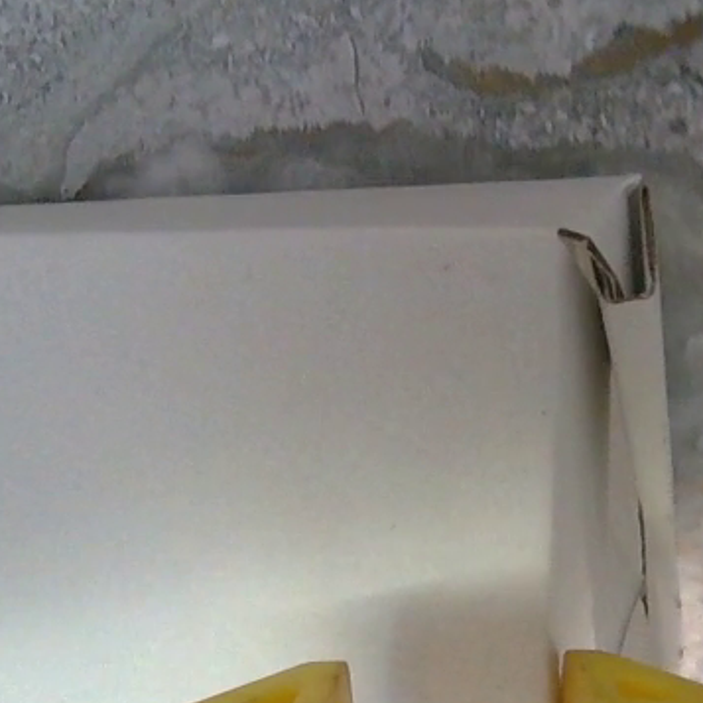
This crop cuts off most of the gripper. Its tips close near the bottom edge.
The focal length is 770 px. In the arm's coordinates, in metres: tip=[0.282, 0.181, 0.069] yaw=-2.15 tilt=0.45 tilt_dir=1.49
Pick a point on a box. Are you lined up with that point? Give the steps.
Box: pixel (158, 455)
Spot straight below the gripper: (464, 675)
Offset right in the picture ≈ -0.051 m
Offset up in the picture ≈ 0.013 m
Picture right, in the arm's axes = (cos(yaw), sin(yaw)) = (cos(-2.15), sin(-2.15)) = (-0.547, -0.837)
Picture up, in the arm's axes = (-sin(yaw), cos(yaw)) = (0.837, -0.547)
Move = offset right × picture right + offset up × picture up = -0.051 × (-0.547, -0.837) + 0.013 × (0.837, -0.547) = (0.039, 0.036) m
New position = tip + move = (0.282, 0.181) + (0.039, 0.036) = (0.321, 0.217) m
Distance to move = √(0.039² + 0.036²) = 0.053 m
Lined up (within 0.02 m)? 0.053 ≥ 0.02, so no
